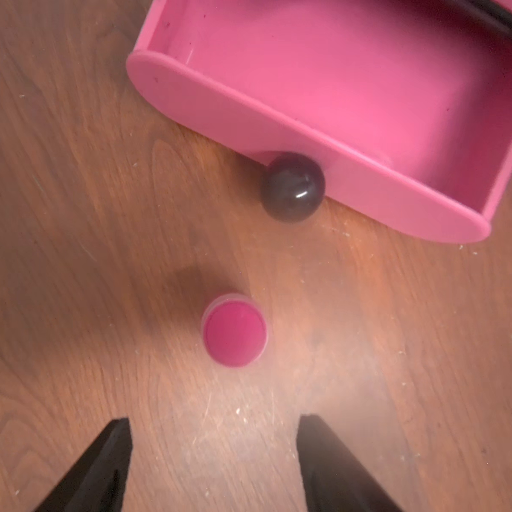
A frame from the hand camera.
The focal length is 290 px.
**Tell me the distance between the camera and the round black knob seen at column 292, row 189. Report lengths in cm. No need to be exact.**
About 13 cm

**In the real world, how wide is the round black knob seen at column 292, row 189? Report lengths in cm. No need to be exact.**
About 3 cm

